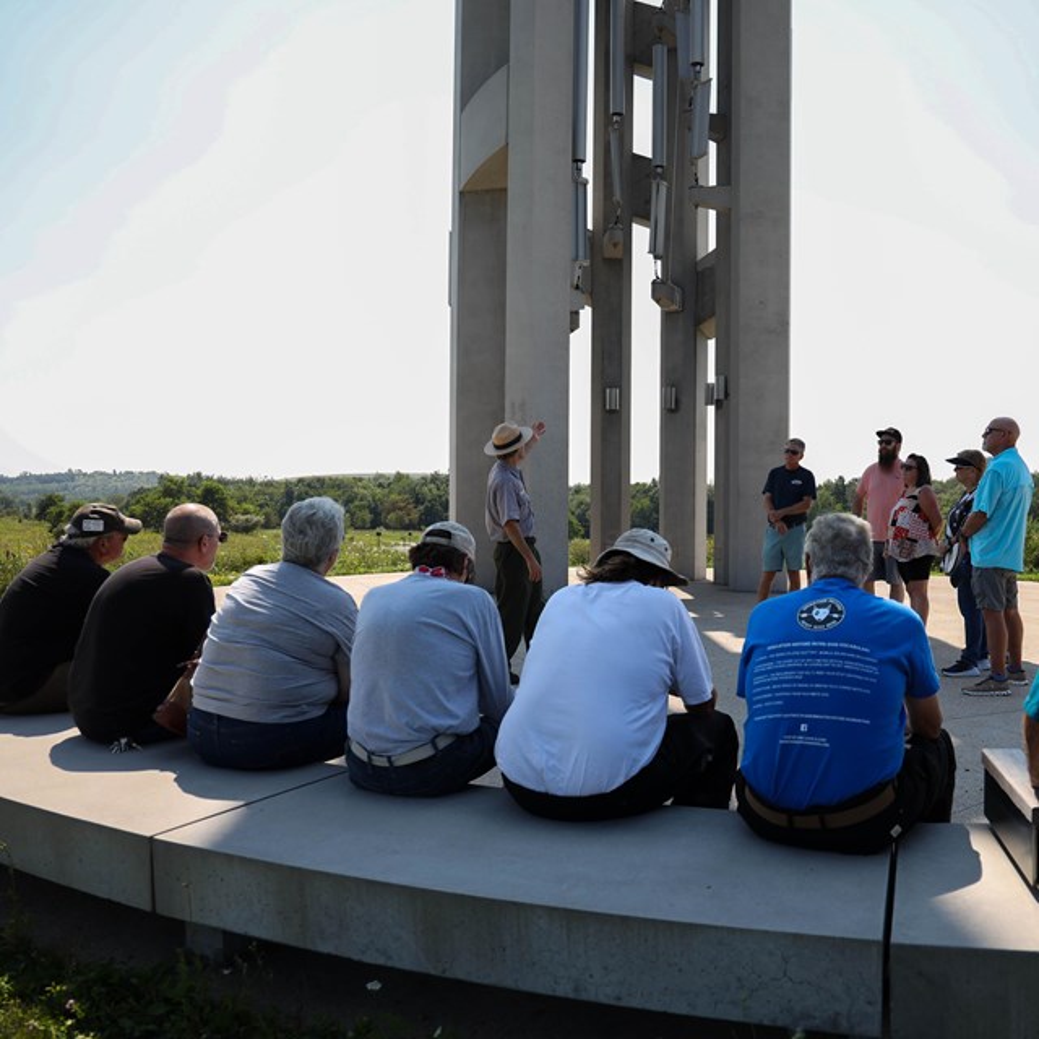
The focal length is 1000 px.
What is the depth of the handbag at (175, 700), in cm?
404.9
